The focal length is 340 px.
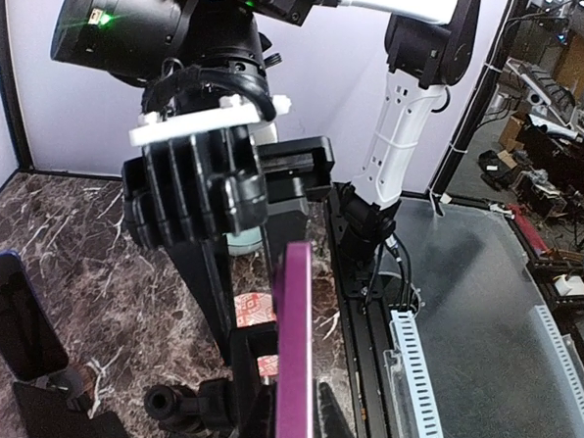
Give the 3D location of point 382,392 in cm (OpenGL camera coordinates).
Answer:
(12.6, -24.0, -41.3)

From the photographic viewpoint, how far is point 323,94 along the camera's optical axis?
62.4 cm

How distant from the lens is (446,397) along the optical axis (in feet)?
1.35

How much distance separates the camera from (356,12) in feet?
1.70

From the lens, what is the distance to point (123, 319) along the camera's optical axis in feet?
1.38

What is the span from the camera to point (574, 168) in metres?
2.44

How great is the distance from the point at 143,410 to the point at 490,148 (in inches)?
150.15

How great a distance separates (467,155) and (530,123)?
0.87m

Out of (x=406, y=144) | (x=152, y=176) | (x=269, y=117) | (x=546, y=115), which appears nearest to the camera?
(x=152, y=176)

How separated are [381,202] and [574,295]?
60.9cm

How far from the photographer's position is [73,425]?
21.5 cm

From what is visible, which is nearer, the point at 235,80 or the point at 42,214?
the point at 235,80

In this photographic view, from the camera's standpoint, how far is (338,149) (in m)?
0.71

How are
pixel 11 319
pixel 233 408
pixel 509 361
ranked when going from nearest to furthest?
1. pixel 233 408
2. pixel 11 319
3. pixel 509 361

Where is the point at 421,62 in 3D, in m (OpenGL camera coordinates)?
(0.145, 0.174, -0.327)

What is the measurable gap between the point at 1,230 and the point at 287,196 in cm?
63.0

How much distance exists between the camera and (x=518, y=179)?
8.670 ft

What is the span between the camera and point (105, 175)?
715mm

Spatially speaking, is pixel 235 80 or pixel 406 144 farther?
pixel 406 144

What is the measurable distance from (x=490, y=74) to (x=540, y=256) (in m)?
0.47

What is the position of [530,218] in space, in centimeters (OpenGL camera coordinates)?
(205.2, 0.8, -239.5)

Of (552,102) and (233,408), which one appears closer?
(233,408)

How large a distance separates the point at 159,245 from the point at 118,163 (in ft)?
2.43
